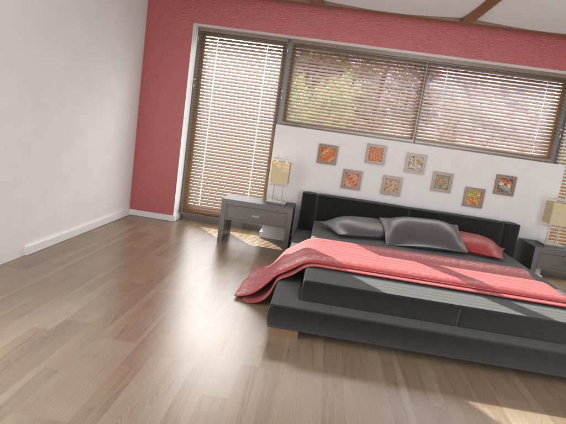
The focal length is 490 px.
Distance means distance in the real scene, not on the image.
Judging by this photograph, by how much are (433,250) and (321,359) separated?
2044mm

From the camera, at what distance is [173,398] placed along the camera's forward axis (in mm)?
2046

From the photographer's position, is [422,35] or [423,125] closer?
[422,35]

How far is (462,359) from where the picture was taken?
8.92 feet

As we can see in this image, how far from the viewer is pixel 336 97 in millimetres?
5266

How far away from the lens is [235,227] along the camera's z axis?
18.1 feet

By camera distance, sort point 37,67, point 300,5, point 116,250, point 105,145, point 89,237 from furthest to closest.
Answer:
point 300,5, point 105,145, point 89,237, point 116,250, point 37,67

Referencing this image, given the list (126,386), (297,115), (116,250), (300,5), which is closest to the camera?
(126,386)

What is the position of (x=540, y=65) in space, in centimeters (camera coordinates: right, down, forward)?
(252, -143, 481)

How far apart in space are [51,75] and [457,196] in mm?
3828

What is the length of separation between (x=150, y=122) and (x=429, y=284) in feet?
11.4

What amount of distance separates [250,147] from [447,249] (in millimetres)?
2355

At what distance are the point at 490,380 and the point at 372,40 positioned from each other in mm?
3493

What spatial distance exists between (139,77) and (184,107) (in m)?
0.56

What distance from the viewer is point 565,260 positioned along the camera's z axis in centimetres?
455

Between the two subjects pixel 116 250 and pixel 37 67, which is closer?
pixel 37 67

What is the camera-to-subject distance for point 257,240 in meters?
5.06

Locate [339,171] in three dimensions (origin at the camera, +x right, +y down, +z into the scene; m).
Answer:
(0.58, -0.42, 5.05)

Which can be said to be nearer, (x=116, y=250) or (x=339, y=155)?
(x=116, y=250)

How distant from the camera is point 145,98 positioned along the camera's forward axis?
205 inches

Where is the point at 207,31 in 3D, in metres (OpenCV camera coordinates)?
(-0.80, -1.92, 5.20)

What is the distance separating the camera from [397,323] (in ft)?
9.01

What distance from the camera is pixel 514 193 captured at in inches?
194
